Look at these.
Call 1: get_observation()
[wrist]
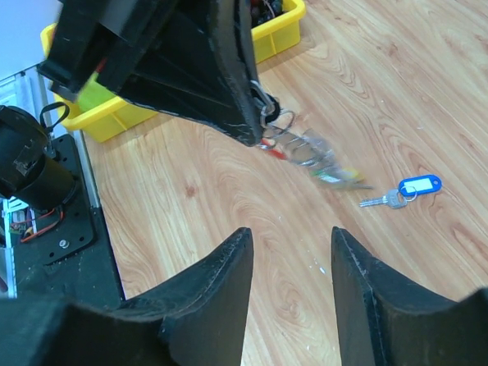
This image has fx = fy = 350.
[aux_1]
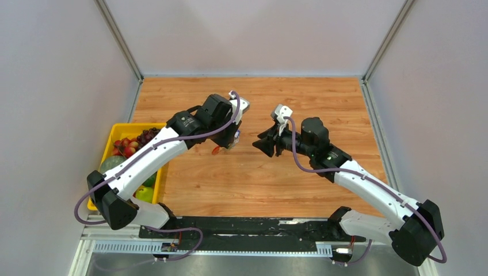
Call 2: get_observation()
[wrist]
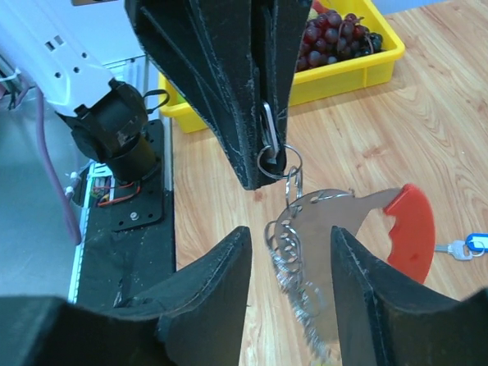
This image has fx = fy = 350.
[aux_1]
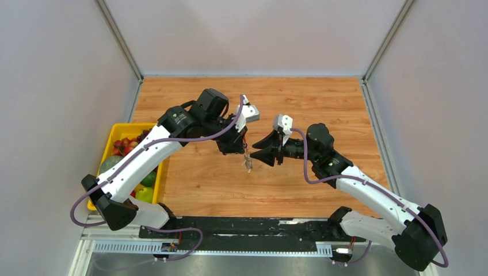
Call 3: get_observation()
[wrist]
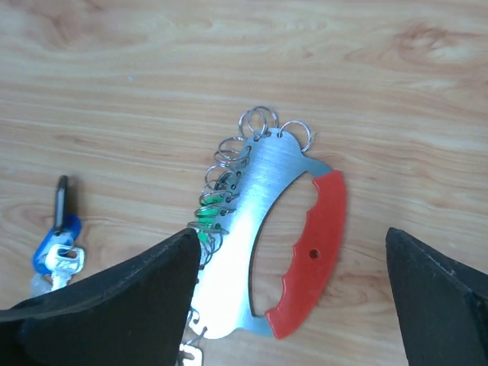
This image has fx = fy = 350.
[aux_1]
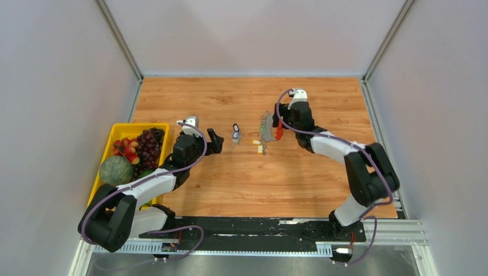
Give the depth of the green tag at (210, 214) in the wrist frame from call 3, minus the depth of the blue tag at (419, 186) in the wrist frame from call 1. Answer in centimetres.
-14.9 centimeters
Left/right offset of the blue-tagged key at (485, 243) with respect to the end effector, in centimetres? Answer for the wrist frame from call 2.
right 22.1 centimeters
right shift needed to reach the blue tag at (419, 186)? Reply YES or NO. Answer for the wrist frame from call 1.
YES
